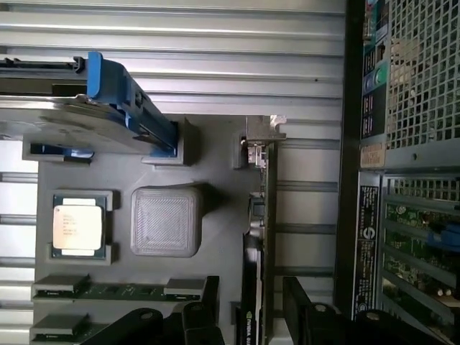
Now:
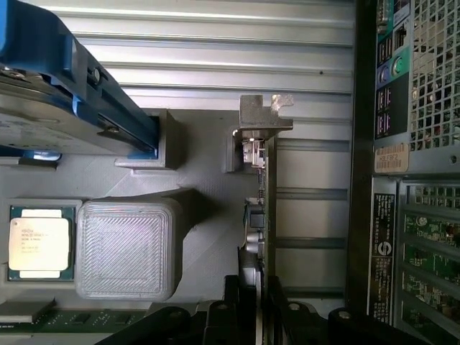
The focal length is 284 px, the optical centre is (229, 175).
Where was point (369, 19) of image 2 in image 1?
[356, 35]
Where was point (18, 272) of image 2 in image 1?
[60, 250]
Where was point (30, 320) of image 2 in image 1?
[71, 289]
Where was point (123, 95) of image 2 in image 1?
[154, 108]
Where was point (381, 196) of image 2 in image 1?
[366, 188]
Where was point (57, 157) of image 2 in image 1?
[91, 154]
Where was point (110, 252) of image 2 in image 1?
[154, 222]
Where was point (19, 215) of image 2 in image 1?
[61, 203]
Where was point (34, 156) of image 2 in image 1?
[71, 154]
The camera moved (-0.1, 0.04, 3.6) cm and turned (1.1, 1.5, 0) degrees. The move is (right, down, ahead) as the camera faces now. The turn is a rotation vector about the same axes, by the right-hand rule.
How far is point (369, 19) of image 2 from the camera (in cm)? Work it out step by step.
Same point in image 1: (356, 35)
Lens distortion: small
Corrected for the turn = (356, 35) rotated by (-1.1, -1.5, 0) degrees = (346, 43)
Disparity in y = 43 - 19 = 24 px
Pixels from centre = 43 - 175 = -132 px
Depth = (focal length * move down - pixels from centre * move ahead) / disparity = (284 * 0.04 - (-132) * 3.6) / 24 = (11.36 - (-475.2)) / 24 = 486.56 / 24 = 20.3 cm
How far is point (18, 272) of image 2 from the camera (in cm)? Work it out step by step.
Same point in image 1: (60, 250)
Lens distortion: small
Corrected for the turn = (60, 250) rotated by (-1.1, -1.5, 0) degrees = (49, 257)
Disparity in x = 49 - 18 = 31 px
Pixels from centre = 49 - 229 = -180 px
Depth = (focal length * move right - pixels from centre * move ahead) / disparity = (284 * (-0.1) - (-180) * 3.6) / 31 = (-28.4 - (-648)) / 31 = 619.6 / 31 = 20.0 cm
